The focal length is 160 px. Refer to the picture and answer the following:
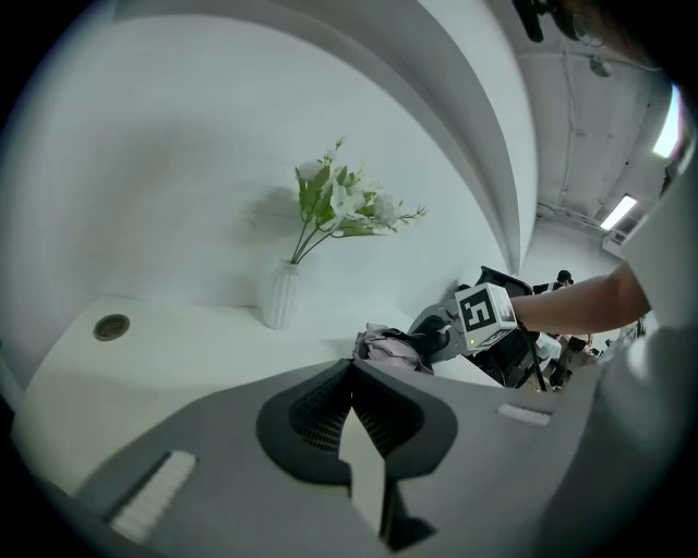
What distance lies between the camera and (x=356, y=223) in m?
0.197

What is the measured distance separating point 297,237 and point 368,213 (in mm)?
168

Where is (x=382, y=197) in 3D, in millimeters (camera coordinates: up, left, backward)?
(104, -44, -198)

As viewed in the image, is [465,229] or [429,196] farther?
[465,229]

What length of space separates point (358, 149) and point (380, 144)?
0.066 m

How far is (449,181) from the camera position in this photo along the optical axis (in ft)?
1.629

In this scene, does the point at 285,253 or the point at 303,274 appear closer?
the point at 285,253

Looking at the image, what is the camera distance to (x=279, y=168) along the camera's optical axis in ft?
0.809

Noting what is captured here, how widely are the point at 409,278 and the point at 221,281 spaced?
54.7cm

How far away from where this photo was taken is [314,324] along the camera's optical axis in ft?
1.115

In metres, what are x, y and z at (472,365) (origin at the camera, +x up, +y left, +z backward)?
(-0.230, -0.323, -0.339)

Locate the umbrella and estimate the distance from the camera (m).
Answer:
[385, 347], 0.243 m

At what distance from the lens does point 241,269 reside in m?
0.279

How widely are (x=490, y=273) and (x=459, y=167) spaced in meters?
0.516

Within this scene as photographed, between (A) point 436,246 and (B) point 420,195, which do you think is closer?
(B) point 420,195

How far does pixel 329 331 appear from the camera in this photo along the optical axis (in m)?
0.331

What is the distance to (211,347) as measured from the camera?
189 mm

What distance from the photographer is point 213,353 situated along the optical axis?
18.2 cm
